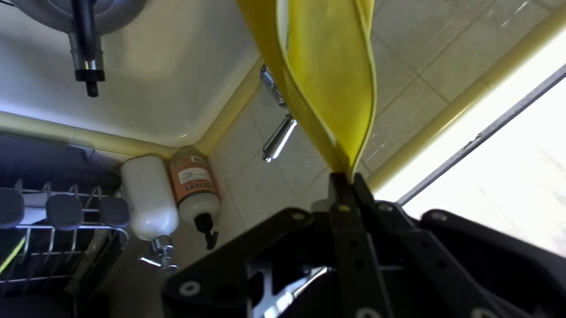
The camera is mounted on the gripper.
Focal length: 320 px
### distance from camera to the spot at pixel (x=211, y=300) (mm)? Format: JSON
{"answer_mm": 84}

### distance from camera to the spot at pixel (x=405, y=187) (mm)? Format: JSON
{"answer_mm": 389}

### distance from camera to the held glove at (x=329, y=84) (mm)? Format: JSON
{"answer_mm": 164}

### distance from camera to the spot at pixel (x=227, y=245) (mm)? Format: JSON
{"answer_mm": 103}

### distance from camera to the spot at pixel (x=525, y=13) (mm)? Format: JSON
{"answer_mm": 295}

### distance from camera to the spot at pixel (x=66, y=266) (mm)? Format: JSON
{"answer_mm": 589}

